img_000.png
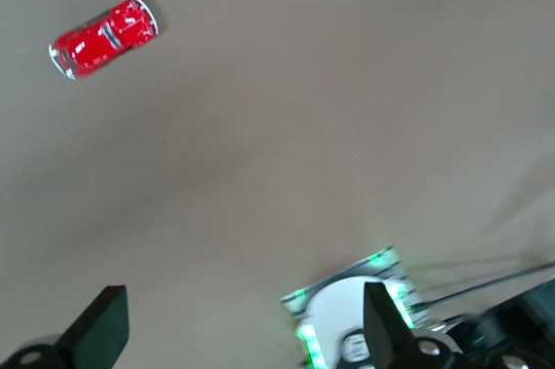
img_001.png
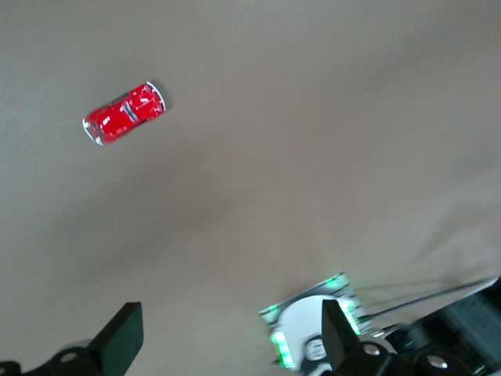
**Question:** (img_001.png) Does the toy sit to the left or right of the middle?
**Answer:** left

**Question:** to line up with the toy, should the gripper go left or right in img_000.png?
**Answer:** left

